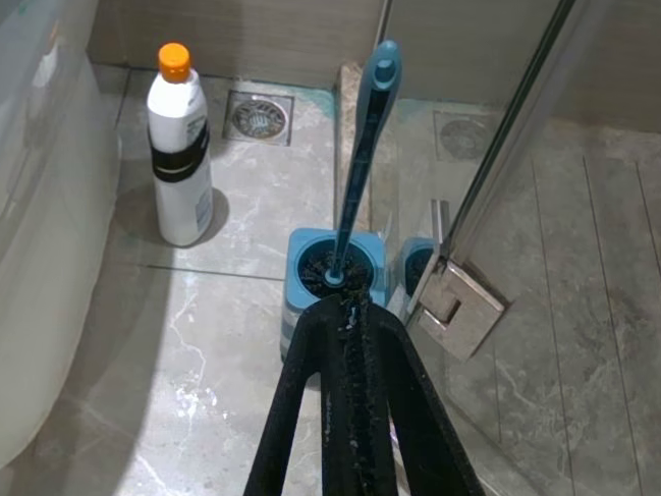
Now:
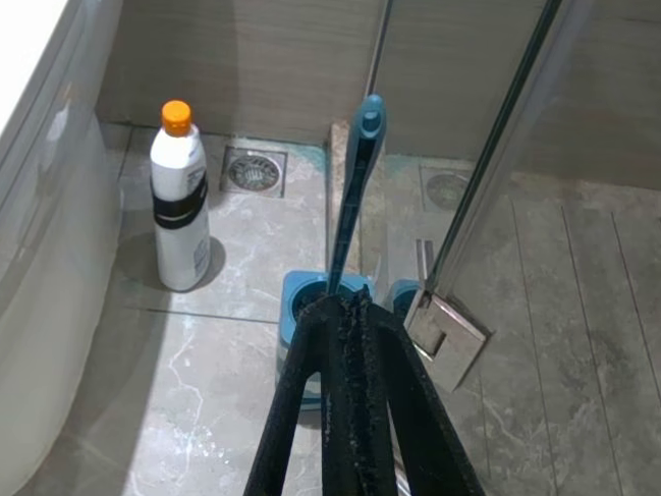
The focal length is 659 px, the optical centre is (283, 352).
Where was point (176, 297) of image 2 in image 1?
[178, 253]
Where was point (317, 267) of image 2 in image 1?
[325, 222]
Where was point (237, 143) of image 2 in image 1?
[241, 86]
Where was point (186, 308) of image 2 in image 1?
[188, 264]
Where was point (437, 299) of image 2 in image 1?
[452, 266]
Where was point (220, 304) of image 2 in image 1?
[223, 259]
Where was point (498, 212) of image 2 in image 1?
[514, 163]
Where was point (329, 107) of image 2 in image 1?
[339, 47]
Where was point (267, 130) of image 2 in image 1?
[273, 73]
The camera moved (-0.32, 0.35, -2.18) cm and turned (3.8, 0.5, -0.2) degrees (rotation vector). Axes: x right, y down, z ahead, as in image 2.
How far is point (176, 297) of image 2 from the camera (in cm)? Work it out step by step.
In image 1: (178, 253)
Lens distortion: small
Without the rotation = (178, 253) rotated by (-3.8, -0.5, 0.2) degrees = (173, 297)
Shift in x = 173 - 176 = -3 px, too small to triangulate
Depth ~ 91.1 cm
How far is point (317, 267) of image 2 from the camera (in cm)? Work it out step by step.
In image 1: (325, 222)
Lens distortion: small
Without the rotation = (325, 222) rotated by (-3.8, -0.5, 0.2) degrees = (319, 267)
Shift in x = 319 - 317 = 2 px, too small to triangulate
Depth ~ 98.3 cm
